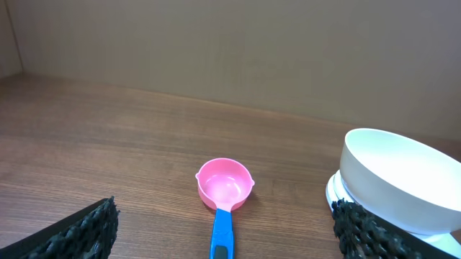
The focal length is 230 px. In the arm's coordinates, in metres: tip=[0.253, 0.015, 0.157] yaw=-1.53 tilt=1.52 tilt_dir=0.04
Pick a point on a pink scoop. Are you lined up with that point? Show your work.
Pink scoop: at (226, 183)
Going straight down, the gripper lands: below the picture
Error right in the picture ~ 0.018 m
Error up in the picture ~ 0.195 m
Picture right, in the arm's axes = (cos(yaw), sin(yaw)) = (cos(-1.53), sin(-1.53)) = (0.041, -0.999)
Picture up, in the arm's axes = (-sin(yaw), cos(yaw)) = (0.999, 0.041)
Move = error right * picture right + error up * picture up = 0.018 * (0.041, -0.999) + 0.195 * (0.999, 0.041) = (0.196, -0.010) m
New position = tip + move = (0.253, 0.015) + (0.196, -0.010) = (0.449, 0.005) m
Length of the move = sqrt(0.196**2 + (-0.010)**2) = 0.196 m
Lined up (within 0.02 m)? 0.196 >= 0.02, so no
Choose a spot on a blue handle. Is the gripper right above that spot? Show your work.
Blue handle: at (221, 247)
Going straight down, the gripper lands: below the picture
Error right in the picture ~ 0.014 m
Error up in the picture ~ 0.088 m
Picture right, in the arm's axes = (cos(yaw), sin(yaw)) = (cos(-1.53), sin(-1.53)) = (0.041, -0.999)
Picture up, in the arm's axes = (-sin(yaw), cos(yaw)) = (0.999, 0.041)
Move = error right * picture right + error up * picture up = 0.014 * (0.041, -0.999) + 0.088 * (0.999, 0.041) = (0.088, -0.010) m
New position = tip + move = (0.253, 0.015) + (0.088, -0.010) = (0.341, 0.005) m
Length of the move = sqrt(0.088**2 + (-0.010)**2) = 0.089 m
Lined up (within 0.02 m)? 0.089 >= 0.02, so no
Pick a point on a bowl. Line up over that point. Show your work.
Bowl: at (400, 175)
Going straight down, the gripper lands: below the picture
Error right in the picture ~ 0.289 m
Error up in the picture ~ 0.218 m
Picture right, in the arm's axes = (cos(yaw), sin(yaw)) = (cos(-1.53), sin(-1.53)) = (0.041, -0.999)
Picture up, in the arm's axes = (-sin(yaw), cos(yaw)) = (0.999, 0.041)
Move = error right * picture right + error up * picture up = 0.289 * (0.041, -0.999) + 0.218 * (0.999, 0.041) = (0.230, -0.280) m
New position = tip + move = (0.253, 0.015) + (0.230, -0.280) = (0.483, -0.265) m
Length of the move = sqrt(0.230**2 + (-0.280)**2) = 0.362 m
Lined up to begin with (within 0.02 m)? 0.362 >= 0.02, so no
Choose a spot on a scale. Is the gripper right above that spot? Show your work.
Scale: at (442, 241)
Going straight down, the gripper lands: below the picture
Error right in the picture ~ 0.296 m
Error up in the picture ~ 0.124 m
Picture right, in the arm's axes = (cos(yaw), sin(yaw)) = (cos(-1.53), sin(-1.53)) = (0.041, -0.999)
Picture up, in the arm's axes = (-sin(yaw), cos(yaw)) = (0.999, 0.041)
Move = error right * picture right + error up * picture up = 0.296 * (0.041, -0.999) + 0.124 * (0.999, 0.041) = (0.136, -0.291) m
New position = tip + move = (0.253, 0.015) + (0.136, -0.291) = (0.389, -0.276) m
Length of the move = sqrt(0.136**2 + (-0.291)**2) = 0.321 m
Lined up (within 0.02 m)? 0.321 >= 0.02, so no
